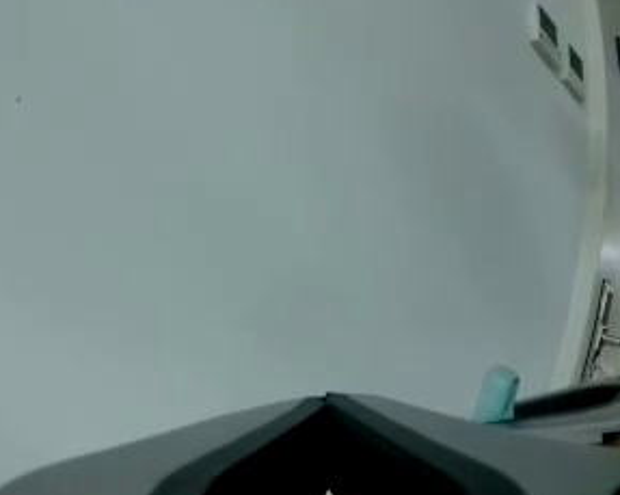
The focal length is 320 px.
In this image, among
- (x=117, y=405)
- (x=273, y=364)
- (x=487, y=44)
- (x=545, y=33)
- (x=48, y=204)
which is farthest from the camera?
(x=545, y=33)

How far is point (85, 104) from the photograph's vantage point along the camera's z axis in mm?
156

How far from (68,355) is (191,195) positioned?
0.397 ft

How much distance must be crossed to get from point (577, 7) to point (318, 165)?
0.761 m

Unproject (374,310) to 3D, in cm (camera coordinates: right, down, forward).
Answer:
(5.3, 5.2, 26.5)

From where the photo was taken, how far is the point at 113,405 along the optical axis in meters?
0.177

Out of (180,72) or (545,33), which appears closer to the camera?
(180,72)

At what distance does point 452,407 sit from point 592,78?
0.678 meters

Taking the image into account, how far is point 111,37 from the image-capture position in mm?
157

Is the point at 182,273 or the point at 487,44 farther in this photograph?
the point at 487,44

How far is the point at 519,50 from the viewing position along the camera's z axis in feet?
1.149

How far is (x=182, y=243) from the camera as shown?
191 mm

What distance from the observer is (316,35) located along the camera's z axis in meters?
0.217

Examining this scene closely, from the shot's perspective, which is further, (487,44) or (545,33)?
(545,33)

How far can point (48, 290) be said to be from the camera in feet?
0.514

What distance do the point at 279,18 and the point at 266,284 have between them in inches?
7.48

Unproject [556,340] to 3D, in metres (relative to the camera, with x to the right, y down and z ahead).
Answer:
(0.424, 0.166, 0.472)

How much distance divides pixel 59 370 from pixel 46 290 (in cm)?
4.8

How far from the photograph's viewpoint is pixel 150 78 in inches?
6.74

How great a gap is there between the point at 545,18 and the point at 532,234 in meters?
0.347

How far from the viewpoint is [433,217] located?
28.8cm

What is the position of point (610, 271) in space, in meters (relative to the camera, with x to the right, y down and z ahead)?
(0.696, 0.063, 0.590)

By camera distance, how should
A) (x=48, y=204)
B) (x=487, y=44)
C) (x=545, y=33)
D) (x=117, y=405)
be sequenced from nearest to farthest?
(x=48, y=204)
(x=117, y=405)
(x=487, y=44)
(x=545, y=33)
